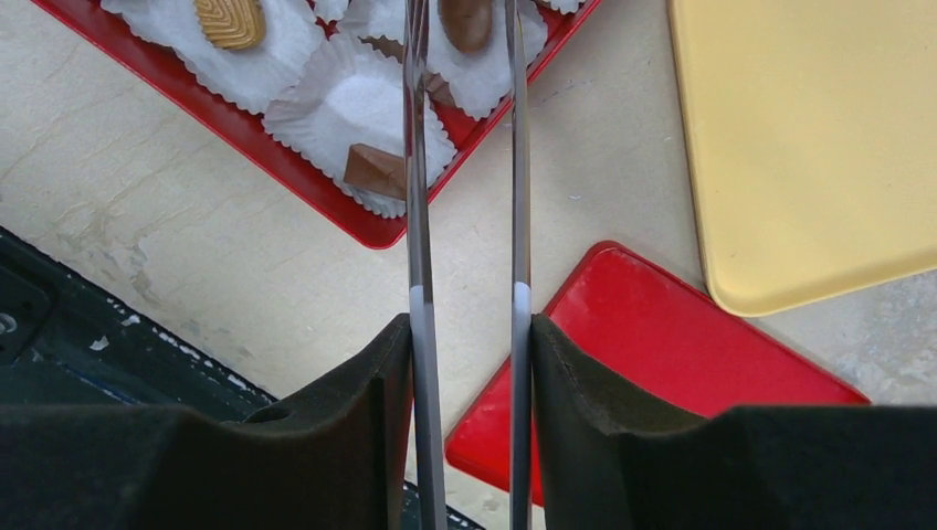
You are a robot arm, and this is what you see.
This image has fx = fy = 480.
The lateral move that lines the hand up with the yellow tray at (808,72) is 17.6 cm to the right.
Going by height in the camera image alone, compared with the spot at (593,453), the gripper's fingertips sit higher.
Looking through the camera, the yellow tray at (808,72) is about 25.0 cm away.
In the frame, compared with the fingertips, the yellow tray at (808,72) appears higher.
